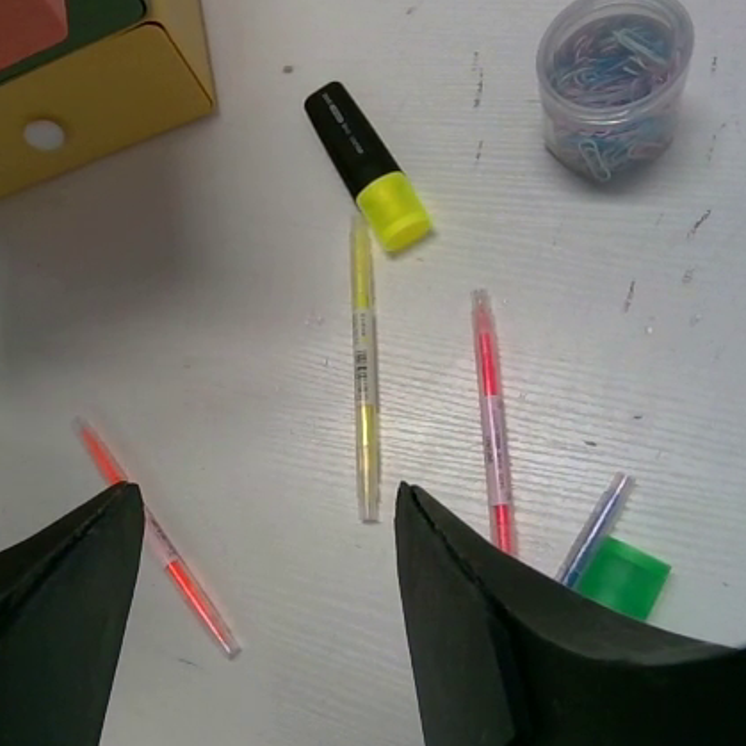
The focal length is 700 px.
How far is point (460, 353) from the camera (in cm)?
32.4
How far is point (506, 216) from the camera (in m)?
0.333
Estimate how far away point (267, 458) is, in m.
0.344
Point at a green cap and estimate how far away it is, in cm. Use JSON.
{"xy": [624, 577], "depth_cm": 26.7}
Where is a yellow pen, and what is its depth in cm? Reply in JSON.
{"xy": [365, 396], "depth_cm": 33.2}
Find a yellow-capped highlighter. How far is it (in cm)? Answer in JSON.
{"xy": [387, 198], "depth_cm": 33.8}
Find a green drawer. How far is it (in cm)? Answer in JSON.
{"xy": [102, 11], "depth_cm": 32.6}
